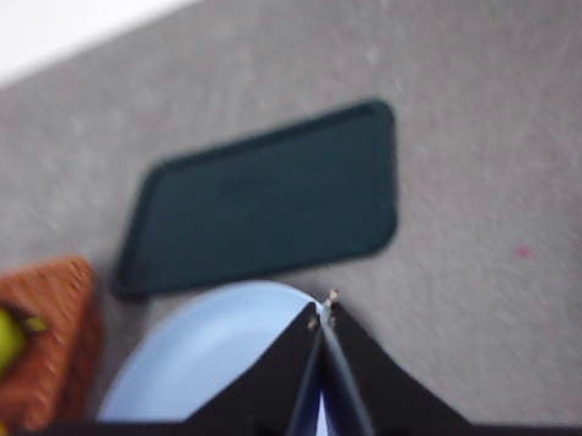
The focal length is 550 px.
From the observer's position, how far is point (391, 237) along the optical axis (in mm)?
403

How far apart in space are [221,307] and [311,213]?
0.102 meters

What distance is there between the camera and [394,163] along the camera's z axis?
0.441m

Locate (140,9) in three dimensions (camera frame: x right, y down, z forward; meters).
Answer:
(-0.223, -0.311, 0.836)

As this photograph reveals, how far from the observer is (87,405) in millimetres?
448

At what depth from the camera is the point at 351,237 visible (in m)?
0.415

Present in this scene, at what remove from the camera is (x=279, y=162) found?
1.631ft

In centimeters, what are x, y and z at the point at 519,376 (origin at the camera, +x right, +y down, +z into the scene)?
(13.1, 9.1, 31.3)

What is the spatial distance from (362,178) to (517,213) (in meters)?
0.124

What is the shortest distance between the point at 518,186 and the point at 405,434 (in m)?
0.354

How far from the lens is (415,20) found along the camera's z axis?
0.531 meters

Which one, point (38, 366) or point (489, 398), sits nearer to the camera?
point (489, 398)

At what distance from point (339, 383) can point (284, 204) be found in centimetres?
36.8

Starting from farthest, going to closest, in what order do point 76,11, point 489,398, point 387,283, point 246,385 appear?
point 76,11
point 387,283
point 489,398
point 246,385

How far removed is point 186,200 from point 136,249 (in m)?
0.063

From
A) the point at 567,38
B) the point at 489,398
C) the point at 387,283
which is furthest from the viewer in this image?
the point at 567,38

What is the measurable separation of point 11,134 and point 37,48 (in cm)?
18.3

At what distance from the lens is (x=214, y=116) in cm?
59.6

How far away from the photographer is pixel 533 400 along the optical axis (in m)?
0.303

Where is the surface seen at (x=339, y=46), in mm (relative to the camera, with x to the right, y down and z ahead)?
(50, -177, 565)

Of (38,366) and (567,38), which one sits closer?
(567,38)

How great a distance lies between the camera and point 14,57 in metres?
0.920

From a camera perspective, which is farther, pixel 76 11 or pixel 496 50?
pixel 76 11
